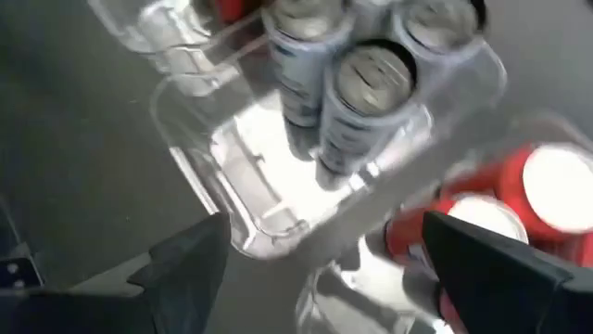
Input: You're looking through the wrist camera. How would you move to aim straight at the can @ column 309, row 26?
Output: left by 0.3cm, up by 7.3cm
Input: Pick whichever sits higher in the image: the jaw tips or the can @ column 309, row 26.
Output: the can @ column 309, row 26
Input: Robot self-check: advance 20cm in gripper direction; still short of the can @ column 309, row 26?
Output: no
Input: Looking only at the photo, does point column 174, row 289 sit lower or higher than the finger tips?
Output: lower
